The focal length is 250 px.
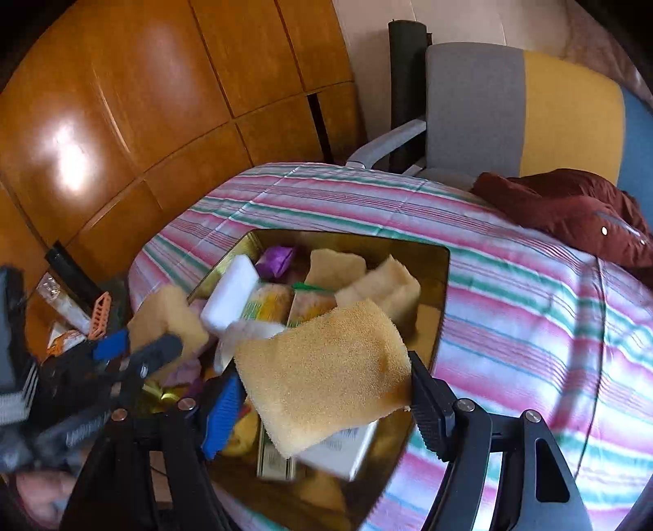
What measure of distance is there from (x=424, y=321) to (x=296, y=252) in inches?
7.27

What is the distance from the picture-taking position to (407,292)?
202 millimetres

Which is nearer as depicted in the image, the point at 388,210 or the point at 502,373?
the point at 502,373

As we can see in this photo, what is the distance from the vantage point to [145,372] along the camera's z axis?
0.381 ft

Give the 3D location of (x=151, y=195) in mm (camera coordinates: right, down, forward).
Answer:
(-547, -284, 614)

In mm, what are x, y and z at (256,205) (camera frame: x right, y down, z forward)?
(-147, -174, 508)

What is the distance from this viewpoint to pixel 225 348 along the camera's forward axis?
20.6 cm

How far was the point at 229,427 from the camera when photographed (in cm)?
7.9

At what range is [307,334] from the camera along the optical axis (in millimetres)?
109

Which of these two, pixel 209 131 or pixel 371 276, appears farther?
pixel 209 131

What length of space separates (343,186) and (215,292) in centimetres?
33.2

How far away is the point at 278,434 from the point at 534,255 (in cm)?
35.0

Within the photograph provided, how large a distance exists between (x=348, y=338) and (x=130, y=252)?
2.722 ft

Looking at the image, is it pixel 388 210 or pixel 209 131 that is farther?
pixel 209 131

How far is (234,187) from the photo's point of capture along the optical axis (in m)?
0.628

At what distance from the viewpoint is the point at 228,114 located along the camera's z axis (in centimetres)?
68.5

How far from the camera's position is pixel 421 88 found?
2.308 feet

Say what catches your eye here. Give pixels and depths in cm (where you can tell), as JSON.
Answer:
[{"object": "yellow sponge", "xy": [327, 376], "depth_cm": 9.8}, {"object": "gold tray", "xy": [441, 311]}]
